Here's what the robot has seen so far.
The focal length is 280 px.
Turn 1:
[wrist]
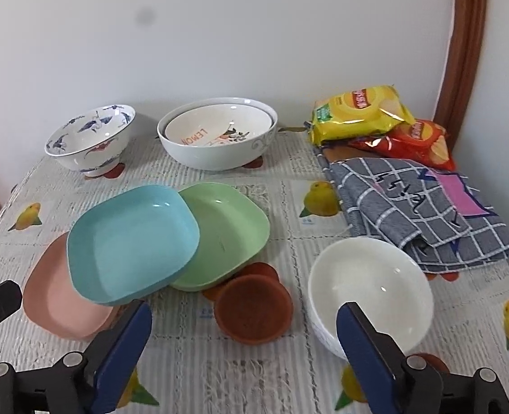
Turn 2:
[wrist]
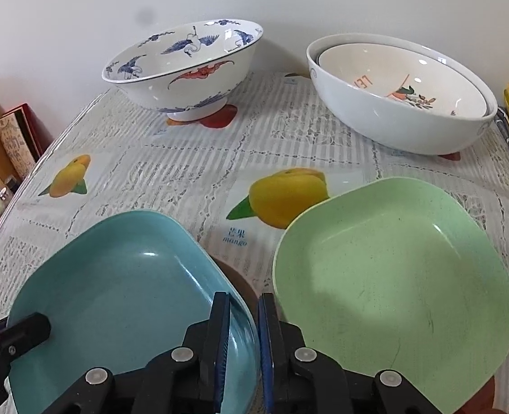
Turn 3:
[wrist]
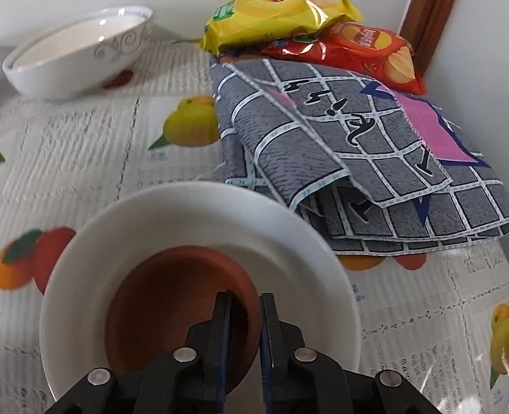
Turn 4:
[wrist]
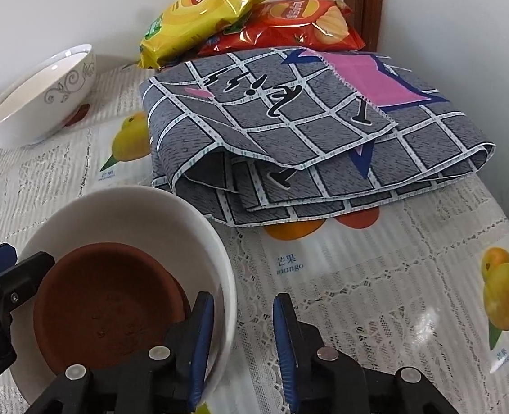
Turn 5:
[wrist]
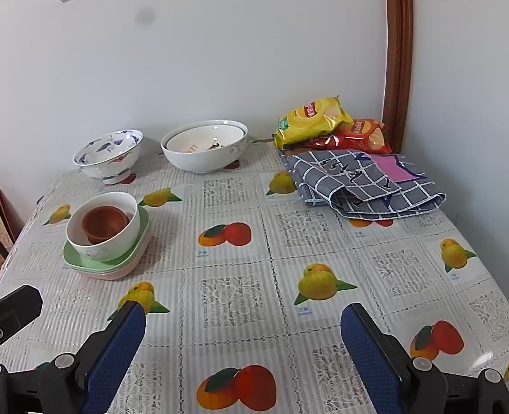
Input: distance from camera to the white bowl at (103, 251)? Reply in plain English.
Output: 33.3 centimetres from the camera.
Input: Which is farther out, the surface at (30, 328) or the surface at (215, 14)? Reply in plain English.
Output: I'd go with the surface at (215, 14).
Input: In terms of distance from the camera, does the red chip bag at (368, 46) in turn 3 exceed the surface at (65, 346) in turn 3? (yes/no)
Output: yes
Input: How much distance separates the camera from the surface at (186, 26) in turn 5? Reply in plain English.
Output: Somewhere near 54.9 centimetres.
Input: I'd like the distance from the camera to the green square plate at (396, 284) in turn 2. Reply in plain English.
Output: It's roughly 15.5 centimetres from the lens.
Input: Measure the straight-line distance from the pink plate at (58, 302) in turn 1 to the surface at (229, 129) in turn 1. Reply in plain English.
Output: roughly 40.4 centimetres
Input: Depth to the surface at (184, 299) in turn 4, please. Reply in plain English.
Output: Around 11.3 centimetres.
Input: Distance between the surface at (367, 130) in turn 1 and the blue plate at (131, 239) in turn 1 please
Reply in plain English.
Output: Looks like 39.0 centimetres.
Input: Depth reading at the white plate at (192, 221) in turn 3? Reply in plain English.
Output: About 12.3 centimetres.
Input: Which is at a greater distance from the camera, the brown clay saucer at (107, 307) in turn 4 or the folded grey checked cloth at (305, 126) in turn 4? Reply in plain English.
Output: It's the folded grey checked cloth.
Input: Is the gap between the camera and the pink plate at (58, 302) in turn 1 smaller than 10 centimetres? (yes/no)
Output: no
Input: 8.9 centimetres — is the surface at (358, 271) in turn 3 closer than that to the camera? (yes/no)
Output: no
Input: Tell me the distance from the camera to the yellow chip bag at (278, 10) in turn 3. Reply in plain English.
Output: Looks like 25.3 centimetres.
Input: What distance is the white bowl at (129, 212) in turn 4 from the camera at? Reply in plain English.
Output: Estimated at 13.1 centimetres.
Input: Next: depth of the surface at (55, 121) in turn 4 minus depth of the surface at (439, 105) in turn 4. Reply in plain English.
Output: Close to 6.5 centimetres.
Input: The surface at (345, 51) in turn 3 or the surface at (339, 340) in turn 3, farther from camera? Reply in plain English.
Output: The surface at (345, 51) in turn 3 sits farther back.
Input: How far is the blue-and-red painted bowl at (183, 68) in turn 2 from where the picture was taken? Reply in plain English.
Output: The camera is 20.3 centimetres from the blue-and-red painted bowl at (183, 68) in turn 2.
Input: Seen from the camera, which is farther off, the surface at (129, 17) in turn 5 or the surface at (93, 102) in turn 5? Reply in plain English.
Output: The surface at (93, 102) in turn 5, I'd say.
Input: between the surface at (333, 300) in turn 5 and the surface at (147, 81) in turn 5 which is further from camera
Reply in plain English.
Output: The more distant is the surface at (147, 81) in turn 5.
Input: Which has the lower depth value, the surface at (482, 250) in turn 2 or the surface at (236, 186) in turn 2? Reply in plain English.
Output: The surface at (482, 250) in turn 2 is closer.
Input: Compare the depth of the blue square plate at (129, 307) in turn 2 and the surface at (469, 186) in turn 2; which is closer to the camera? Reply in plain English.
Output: The nearer one is the blue square plate at (129, 307) in turn 2.
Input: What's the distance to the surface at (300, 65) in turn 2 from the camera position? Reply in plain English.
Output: Roughly 34.7 centimetres from the viewpoint.
